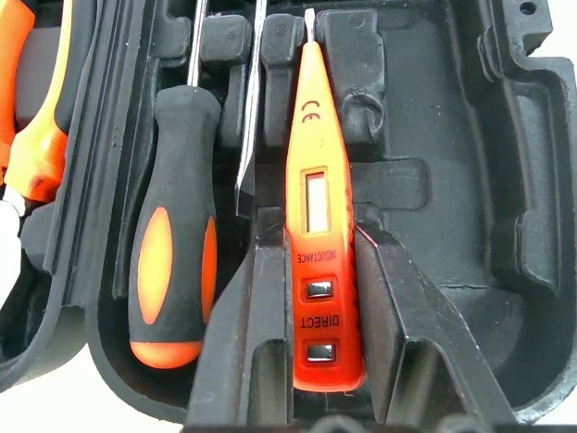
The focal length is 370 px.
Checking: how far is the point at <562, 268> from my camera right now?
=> 100 mm, roughly.
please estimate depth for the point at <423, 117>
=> Looks like 133 mm.
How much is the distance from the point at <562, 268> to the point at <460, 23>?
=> approx 95 mm
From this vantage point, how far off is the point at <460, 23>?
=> The camera is 136 mm from the point at <460, 23>.
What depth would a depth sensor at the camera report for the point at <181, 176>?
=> Roughly 116 mm.
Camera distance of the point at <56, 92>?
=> Roughly 132 mm from the viewpoint.
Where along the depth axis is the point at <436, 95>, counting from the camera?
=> 135 mm or so.
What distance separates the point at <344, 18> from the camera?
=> Somewhere near 130 mm.
